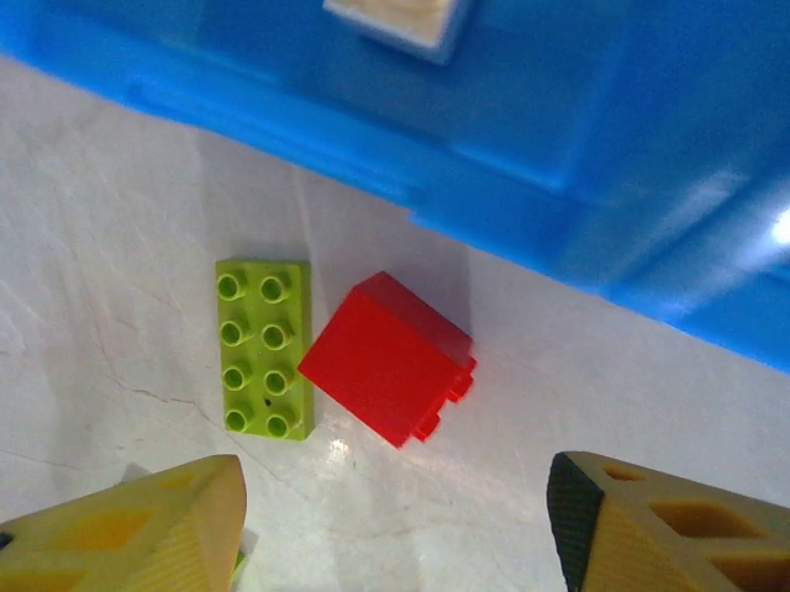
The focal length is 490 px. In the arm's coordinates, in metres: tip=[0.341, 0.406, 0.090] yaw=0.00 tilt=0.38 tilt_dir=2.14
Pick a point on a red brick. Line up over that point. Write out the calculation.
Red brick: pixel (389, 358)
Spot straight below the gripper: (428, 403)
Offset right in the image ≈ -0.010 m
Offset up in the image ≈ 0.013 m
Image right, in the arm's axes = (cos(yaw), sin(yaw)) = (cos(0.00), sin(0.00)) = (1.000, 0.000)
Image up, in the arm's axes = (-sin(yaw), cos(yaw)) = (0.000, 1.000)
Move = offset right × image right + offset up × image up = -0.010 × (1.000, 0.000) + 0.013 × (0.000, 1.000) = (-0.010, 0.013) m
New position = tip + move = (0.341, 0.406) + (-0.010, 0.013) = (0.331, 0.419) m
Length of the move = √((-0.010)² + 0.013²) = 0.016 m
Lined up already (within 0.02 m)? 0.016 < 0.02, so yes
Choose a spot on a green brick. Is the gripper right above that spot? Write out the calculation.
Green brick: pixel (263, 349)
Spot straight below the gripper: (428, 403)
Offset right in the image ≈ -0.060 m
Offset up in the image ≈ 0.008 m
Image right, in the arm's axes = (cos(yaw), sin(yaw)) = (cos(0.00), sin(0.00)) = (1.000, 0.000)
Image up, in the arm's axes = (-sin(yaw), cos(yaw)) = (0.000, 1.000)
Move = offset right × image right + offset up × image up = -0.060 × (1.000, 0.000) + 0.008 × (0.000, 1.000) = (-0.060, 0.008) m
New position = tip + move = (0.341, 0.406) + (-0.060, 0.008) = (0.281, 0.414) m
Length of the move = √((-0.060)² + 0.008²) = 0.061 m
Lined up (within 0.02 m)? 0.061 ≥ 0.02, so no
